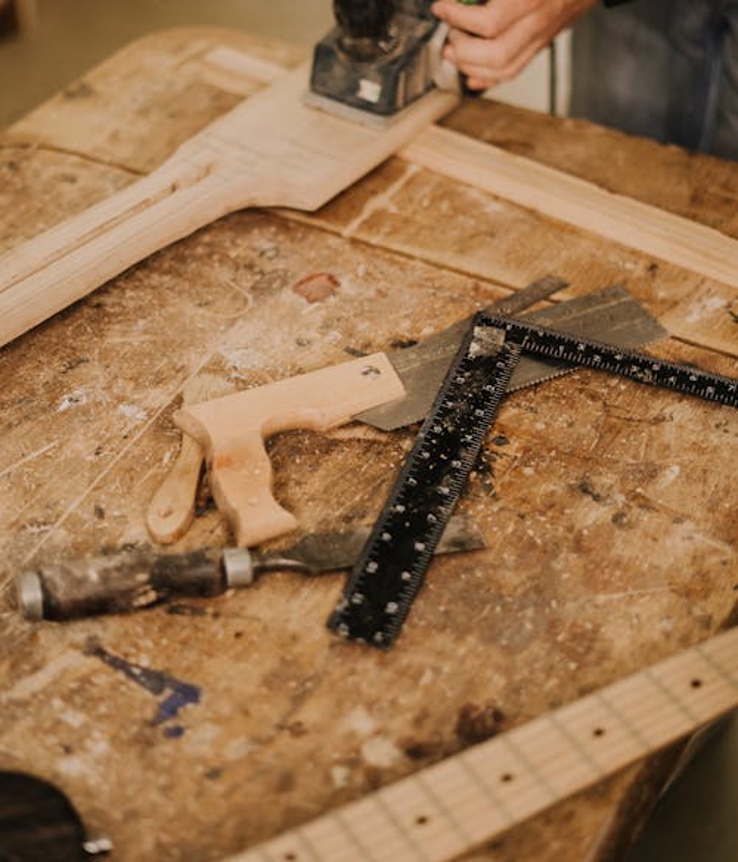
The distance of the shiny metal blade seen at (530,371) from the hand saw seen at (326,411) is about 15 cm.
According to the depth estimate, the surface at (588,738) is 81 cm from the camera.
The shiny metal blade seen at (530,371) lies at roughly 103 cm from the camera.
